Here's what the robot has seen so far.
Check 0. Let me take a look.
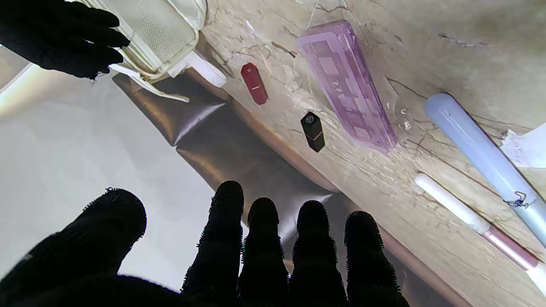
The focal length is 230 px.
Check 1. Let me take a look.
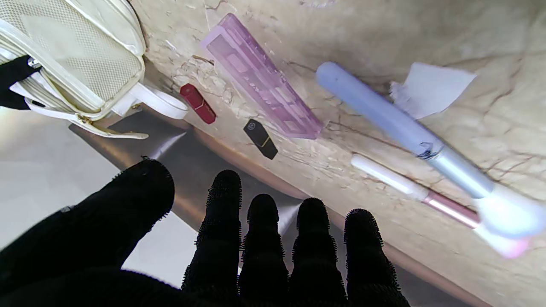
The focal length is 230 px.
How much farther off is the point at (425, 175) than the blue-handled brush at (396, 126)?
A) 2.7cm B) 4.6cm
B)
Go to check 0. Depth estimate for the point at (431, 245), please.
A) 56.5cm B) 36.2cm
B)
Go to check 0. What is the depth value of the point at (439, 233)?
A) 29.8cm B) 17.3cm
A)
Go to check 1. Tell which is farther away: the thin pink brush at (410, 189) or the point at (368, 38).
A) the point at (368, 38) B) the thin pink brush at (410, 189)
B)
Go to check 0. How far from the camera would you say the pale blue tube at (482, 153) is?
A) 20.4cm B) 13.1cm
B)
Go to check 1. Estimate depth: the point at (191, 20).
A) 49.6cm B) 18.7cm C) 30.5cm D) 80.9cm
B)
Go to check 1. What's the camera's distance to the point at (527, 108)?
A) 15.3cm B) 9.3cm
B)
